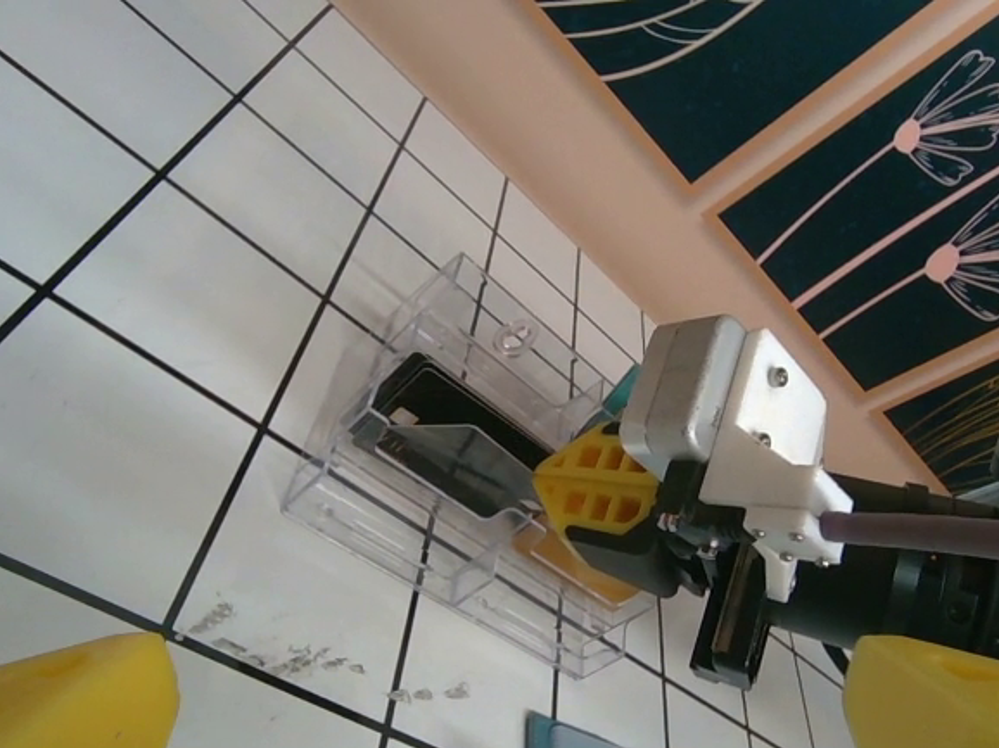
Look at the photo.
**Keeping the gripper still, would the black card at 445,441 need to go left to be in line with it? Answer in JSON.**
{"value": false}

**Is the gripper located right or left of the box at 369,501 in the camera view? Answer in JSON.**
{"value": "right"}

